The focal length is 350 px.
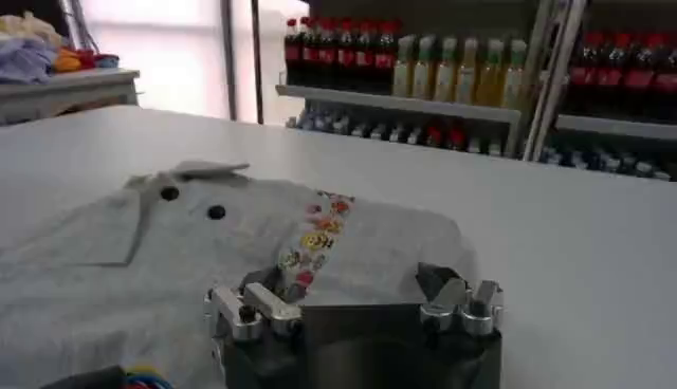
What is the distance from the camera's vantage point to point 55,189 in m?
0.343

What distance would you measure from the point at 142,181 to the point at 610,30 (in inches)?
59.00

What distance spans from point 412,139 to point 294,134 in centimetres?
83.5

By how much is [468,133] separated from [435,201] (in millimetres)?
1087

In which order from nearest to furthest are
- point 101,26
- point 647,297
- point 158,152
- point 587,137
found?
point 647,297
point 158,152
point 587,137
point 101,26

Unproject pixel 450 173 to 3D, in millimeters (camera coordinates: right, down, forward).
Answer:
(129, -33, 421)

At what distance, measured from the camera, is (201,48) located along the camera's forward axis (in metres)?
2.160

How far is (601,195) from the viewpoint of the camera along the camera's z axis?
384mm

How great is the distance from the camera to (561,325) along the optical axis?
0.209 m

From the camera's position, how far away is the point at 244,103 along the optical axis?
218.9cm

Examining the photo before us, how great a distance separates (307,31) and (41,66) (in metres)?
0.813

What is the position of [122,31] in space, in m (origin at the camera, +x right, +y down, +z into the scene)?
(-1.472, -1.135, 2.314)

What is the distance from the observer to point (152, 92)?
2434 millimetres

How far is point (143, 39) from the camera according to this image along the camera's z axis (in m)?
2.284

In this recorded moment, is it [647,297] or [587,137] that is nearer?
[647,297]

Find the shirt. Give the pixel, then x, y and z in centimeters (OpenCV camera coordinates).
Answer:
[160, 254], at (-13.2, 3.8, 25.3)

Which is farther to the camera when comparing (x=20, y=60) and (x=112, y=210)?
(x=20, y=60)

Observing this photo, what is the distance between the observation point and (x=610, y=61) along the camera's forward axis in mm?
1005
